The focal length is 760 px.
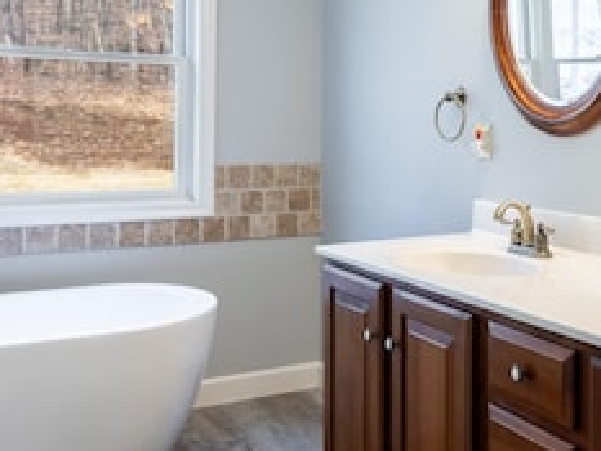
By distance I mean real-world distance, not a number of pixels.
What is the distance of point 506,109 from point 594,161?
0.42 m

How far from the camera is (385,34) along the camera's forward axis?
3.15 m

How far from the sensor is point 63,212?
3.28 meters

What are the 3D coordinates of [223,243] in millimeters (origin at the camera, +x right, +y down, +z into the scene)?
(-354, 74, 3584)

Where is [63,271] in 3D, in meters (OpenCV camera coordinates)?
(-1.00, 0.19, 3.29)

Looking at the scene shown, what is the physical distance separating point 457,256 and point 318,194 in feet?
4.73

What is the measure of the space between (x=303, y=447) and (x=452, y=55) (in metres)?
1.65

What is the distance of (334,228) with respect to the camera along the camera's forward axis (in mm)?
3634

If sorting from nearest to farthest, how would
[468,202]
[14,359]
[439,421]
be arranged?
[439,421] < [14,359] < [468,202]

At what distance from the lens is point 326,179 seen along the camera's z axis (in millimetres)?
3698

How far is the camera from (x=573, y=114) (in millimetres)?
2232

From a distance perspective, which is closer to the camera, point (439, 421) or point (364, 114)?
point (439, 421)

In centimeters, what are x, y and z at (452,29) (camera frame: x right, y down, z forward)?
(56, -73, 275)

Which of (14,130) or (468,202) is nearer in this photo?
(468,202)

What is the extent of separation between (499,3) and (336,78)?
3.79ft

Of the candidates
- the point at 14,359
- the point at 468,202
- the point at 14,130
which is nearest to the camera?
the point at 14,359

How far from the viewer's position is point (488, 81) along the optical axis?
2599 millimetres

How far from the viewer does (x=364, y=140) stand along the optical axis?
3.35 meters

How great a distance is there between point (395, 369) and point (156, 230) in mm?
1658

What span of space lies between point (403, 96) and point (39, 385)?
5.62 feet

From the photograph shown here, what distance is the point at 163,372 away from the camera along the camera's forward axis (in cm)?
253

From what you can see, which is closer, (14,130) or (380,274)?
(380,274)

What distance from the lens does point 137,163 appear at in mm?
3488
